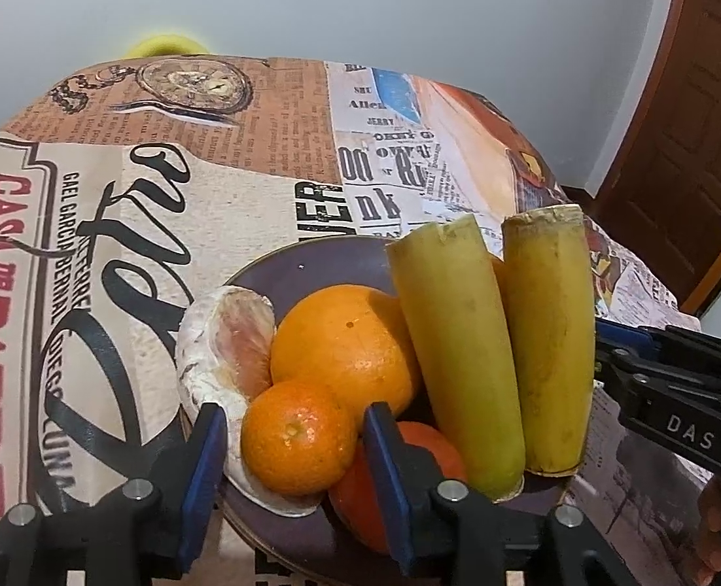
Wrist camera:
Is the dark plate seen at 316,271 at a shallower depth than the small mandarin seen at 298,444? Return JSON. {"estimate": false}
Camera distance of the round table seen at 36,282? [centimetres] Roughly is fine. Return JSON. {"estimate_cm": 18}
Which is nearest the camera out of the spot at 199,282 and the spot at 420,358? Return JSON. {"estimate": "spot at 420,358"}
How much further from the camera does the spot at 325,374 appear to be than the spot at 429,475? [centimetres] Roughly is fine. Return JSON. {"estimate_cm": 6}
Report the depth value at the spot at 194,493. [centimetres] Roughly is fine. Return JSON. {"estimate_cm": 7}
Give the 3D distance separating the round table seen at 36,282 and the dark plate seen at 316,271. [centimetres] Roughly is fine. Return JSON. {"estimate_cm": 17}
How much is the distance from the spot at 325,374 to the spot at 194,493? [centimetres] Roughly is fine. Return JSON. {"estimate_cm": 7}
How far is the spot at 99,356 from where the picture was taken? [centimetres] Roughly is fine. Return JSON. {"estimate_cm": 15}
